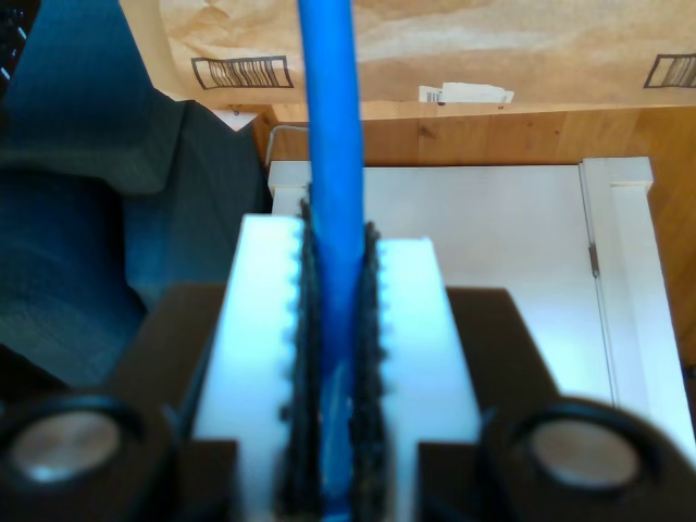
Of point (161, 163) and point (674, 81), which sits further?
point (161, 163)

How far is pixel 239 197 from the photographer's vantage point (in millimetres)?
1735

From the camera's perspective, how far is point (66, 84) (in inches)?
42.88

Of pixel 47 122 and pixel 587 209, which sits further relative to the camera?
pixel 587 209

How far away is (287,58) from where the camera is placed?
1.663 feet

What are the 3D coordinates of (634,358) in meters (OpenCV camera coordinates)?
(0.722, 0.258, 1.729)

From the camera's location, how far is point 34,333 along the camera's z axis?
1.015 m

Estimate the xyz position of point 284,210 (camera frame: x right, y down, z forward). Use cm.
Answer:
(-22.8, -15.4, 210.8)

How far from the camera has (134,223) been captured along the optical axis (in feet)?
3.732

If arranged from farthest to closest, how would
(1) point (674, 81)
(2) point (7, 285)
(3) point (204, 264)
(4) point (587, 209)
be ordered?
(4) point (587, 209)
(3) point (204, 264)
(2) point (7, 285)
(1) point (674, 81)

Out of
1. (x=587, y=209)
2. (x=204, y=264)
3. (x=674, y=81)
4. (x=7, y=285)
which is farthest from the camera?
(x=587, y=209)

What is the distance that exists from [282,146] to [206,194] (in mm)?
765

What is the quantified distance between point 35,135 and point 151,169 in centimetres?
17.7

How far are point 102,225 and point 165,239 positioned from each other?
0.103 metres

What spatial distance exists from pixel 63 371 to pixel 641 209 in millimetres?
1595

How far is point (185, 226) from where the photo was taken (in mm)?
1249

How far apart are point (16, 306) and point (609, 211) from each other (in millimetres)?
1595

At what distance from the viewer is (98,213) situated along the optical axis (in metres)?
1.104

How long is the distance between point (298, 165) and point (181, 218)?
98.4 cm

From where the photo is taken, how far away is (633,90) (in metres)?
0.526

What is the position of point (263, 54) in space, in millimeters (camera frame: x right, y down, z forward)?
(-70, -155, 504)

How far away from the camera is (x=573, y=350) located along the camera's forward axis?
1739 millimetres

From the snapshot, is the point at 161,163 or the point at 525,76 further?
the point at 161,163
